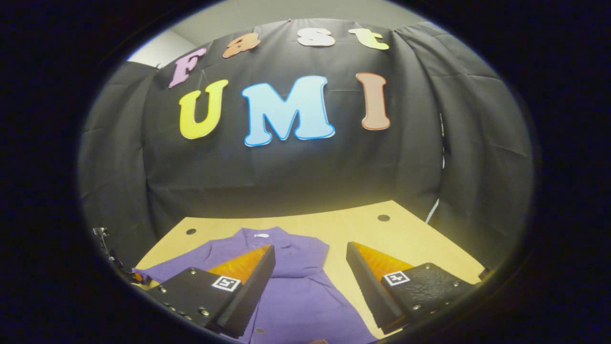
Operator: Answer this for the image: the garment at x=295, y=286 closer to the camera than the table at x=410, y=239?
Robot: Yep
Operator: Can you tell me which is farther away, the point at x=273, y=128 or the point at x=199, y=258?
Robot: The point at x=273, y=128
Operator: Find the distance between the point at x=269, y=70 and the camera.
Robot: 497 mm
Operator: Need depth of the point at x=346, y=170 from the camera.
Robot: 607 mm
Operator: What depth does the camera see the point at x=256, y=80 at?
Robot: 509 mm
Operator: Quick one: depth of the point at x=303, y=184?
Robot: 611 mm
